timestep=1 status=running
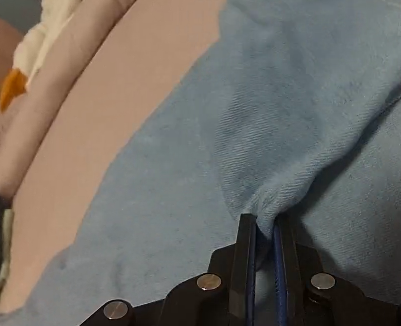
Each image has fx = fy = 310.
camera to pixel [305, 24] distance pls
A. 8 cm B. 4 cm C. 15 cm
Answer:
C
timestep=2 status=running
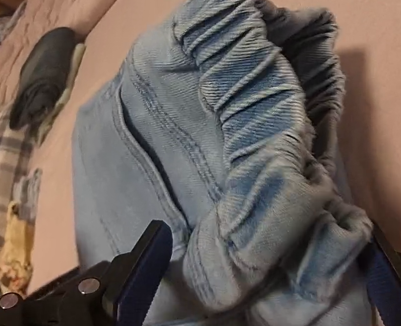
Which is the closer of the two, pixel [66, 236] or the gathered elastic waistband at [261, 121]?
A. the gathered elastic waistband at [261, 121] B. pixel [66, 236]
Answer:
A
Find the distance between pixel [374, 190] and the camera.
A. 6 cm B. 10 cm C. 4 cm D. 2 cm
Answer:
B
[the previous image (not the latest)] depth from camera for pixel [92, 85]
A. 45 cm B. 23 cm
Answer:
A
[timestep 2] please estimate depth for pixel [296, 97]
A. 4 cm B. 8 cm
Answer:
B
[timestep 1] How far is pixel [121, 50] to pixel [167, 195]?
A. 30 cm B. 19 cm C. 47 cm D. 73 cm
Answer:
A
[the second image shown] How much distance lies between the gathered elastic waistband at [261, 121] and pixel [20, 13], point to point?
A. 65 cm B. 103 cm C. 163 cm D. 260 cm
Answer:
C
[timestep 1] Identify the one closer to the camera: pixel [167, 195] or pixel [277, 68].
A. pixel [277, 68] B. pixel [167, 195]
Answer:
A
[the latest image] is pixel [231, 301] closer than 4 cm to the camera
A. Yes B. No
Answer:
B
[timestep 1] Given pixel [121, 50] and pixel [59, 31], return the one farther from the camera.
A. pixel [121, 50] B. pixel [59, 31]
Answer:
B
